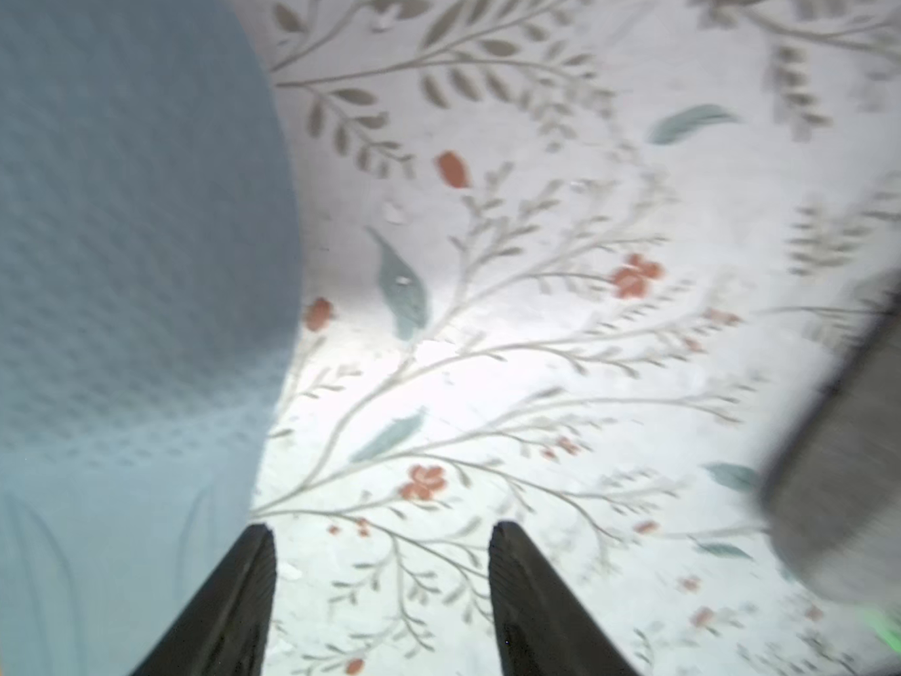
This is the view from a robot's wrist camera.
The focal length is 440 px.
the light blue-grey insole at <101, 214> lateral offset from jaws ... Left by 2.6 inches.
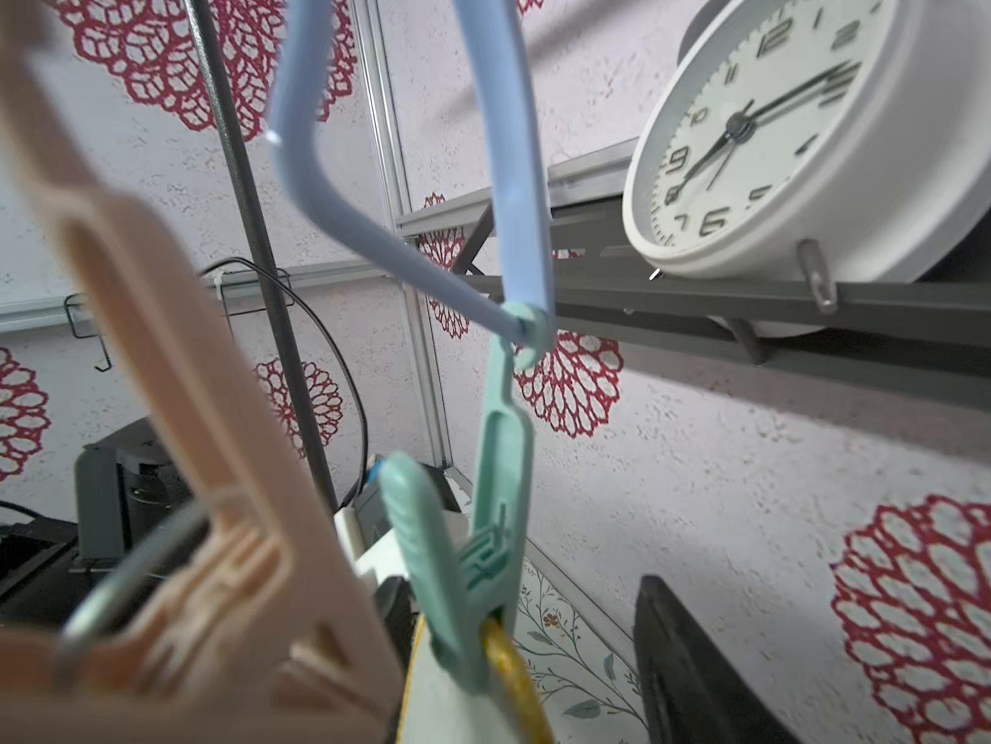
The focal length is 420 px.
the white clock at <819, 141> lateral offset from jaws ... Right by 2.9 inches.
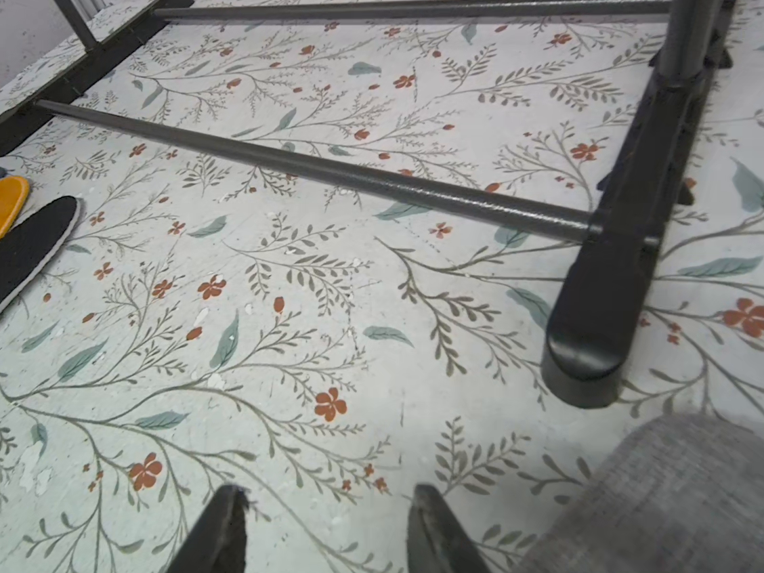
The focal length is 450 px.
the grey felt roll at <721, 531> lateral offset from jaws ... Right by 3.9 inches.
